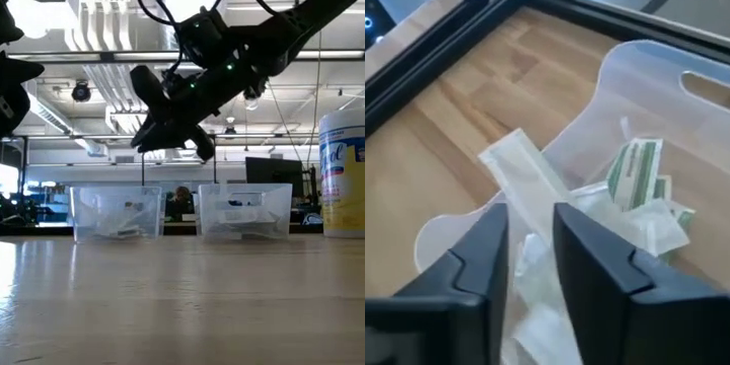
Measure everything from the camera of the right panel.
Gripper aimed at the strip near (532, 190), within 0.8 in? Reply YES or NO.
NO
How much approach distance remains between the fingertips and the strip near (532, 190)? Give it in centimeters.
The strip near (532, 190): 11.8 cm.
